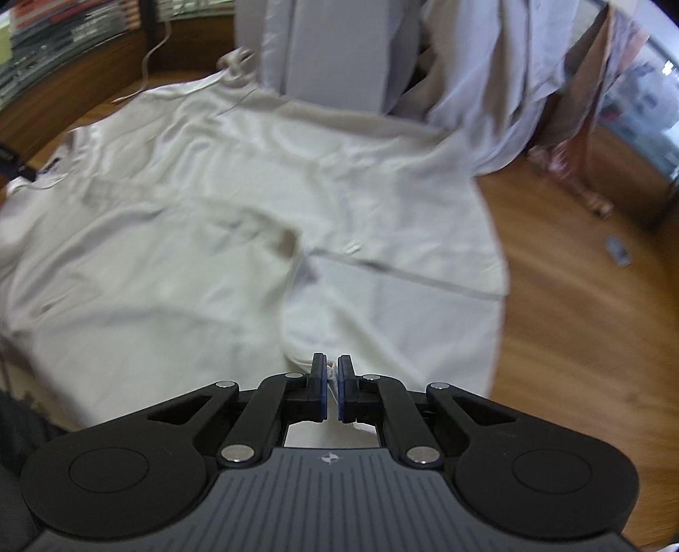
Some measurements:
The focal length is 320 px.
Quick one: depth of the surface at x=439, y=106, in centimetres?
39.3 centimetres
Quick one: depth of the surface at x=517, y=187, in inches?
15.4 inches
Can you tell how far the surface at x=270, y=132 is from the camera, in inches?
15.9 inches
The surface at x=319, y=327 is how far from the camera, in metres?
0.246 metres
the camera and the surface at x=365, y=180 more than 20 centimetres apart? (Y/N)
Y
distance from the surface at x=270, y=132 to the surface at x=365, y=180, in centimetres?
16.9 centimetres
